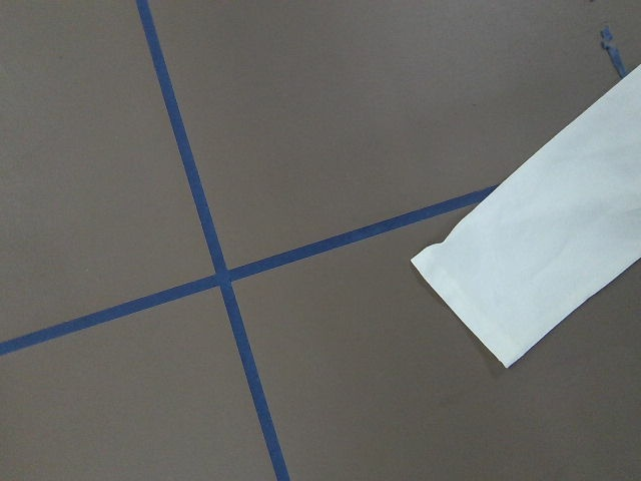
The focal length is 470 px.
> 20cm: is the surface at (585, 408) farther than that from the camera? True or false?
true
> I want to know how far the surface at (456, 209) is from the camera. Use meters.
It's roughly 0.408m from the lens.
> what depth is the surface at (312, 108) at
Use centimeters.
The camera is 41.4cm from the surface at (312, 108).
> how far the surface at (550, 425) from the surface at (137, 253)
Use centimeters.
My estimate is 37.5cm.
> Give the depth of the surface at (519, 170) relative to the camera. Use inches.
I'd estimate 16.2in.
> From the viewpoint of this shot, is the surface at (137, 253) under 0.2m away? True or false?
false
